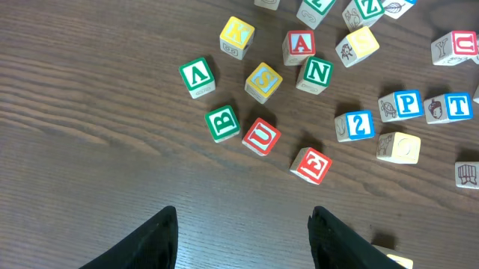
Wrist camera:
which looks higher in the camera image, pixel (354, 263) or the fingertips the fingertips
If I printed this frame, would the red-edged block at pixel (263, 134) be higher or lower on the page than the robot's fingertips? higher
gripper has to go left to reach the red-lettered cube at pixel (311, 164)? no
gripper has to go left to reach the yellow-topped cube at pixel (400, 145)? no
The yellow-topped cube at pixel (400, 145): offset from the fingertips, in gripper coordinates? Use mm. 173 mm right, 54 mm down, 160 mm forward
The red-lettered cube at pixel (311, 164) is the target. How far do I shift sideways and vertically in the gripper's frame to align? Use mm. 74 mm right, 68 mm down
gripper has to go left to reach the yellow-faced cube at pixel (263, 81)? no
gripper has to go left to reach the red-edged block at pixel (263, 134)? no
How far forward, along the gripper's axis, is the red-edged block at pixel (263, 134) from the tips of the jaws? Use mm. 159 mm
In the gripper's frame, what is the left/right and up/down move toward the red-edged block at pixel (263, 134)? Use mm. 24 mm right, 40 mm down
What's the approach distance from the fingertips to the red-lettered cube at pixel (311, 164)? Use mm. 145 mm
